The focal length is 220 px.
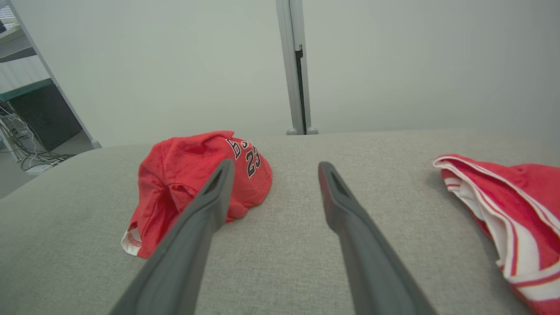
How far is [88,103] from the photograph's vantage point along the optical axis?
87.8 centimetres

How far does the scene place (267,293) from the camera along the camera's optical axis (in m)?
0.183

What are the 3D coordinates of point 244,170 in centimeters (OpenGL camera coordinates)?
(-3.9, -1.8, -23.9)

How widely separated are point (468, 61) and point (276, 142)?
0.537m

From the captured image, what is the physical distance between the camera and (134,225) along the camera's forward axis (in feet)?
0.781

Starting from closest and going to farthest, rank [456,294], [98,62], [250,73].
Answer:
[456,294], [250,73], [98,62]

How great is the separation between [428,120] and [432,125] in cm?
2.2

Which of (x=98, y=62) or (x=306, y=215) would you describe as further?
(x=98, y=62)

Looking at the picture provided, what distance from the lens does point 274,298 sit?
0.180 meters

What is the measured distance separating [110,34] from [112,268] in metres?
0.796

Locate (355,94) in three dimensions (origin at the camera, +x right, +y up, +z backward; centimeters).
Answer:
(22.7, 17.6, -63.1)

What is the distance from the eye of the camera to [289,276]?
0.630ft

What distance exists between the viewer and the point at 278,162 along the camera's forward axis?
35.1 centimetres

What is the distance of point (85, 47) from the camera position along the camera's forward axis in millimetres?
736

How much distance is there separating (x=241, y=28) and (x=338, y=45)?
0.276 metres

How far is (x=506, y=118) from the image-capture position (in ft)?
1.865

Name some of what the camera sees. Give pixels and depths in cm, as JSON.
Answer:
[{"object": "garment", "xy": [192, 178], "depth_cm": 20.3}]

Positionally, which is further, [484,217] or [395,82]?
[395,82]
